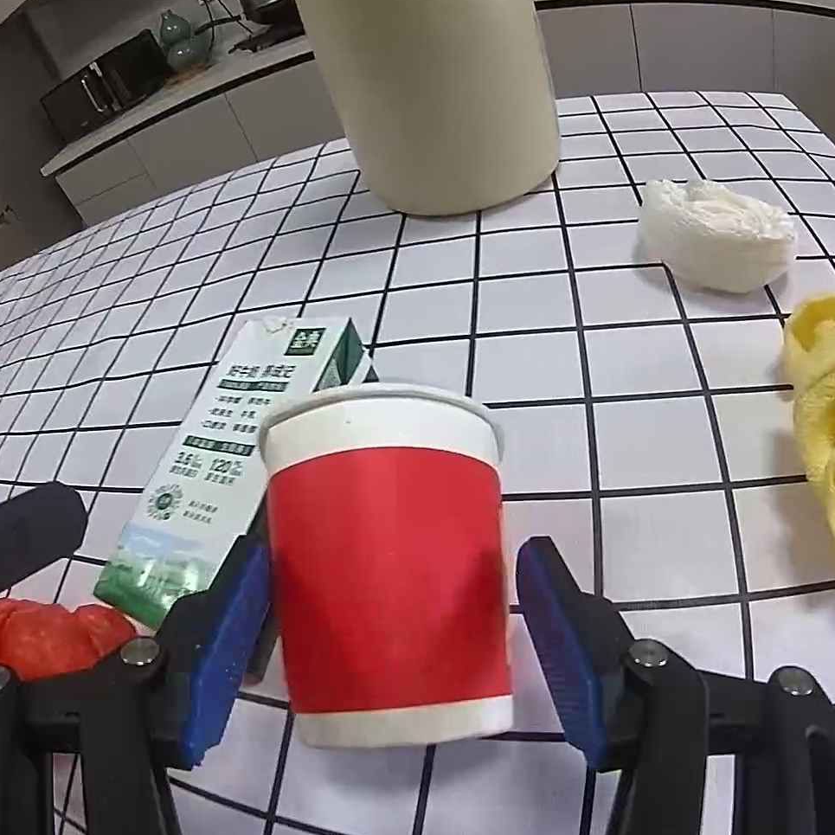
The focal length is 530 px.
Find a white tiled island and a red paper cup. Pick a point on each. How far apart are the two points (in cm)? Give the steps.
White tiled island: at (637, 394), depth ≈ 17.3 cm
Red paper cup: at (387, 569), depth ≈ 9.9 cm
Gap across the image ≈ 9.5 cm
Depth gap = 17.3 − 9.9 = 7.4 cm
Distance = √(gap across the image² + depth gap²) = √(9.5² + 7.4²) = 12.0 cm
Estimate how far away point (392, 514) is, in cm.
10.3
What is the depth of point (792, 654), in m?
0.103
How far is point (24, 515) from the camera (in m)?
0.094
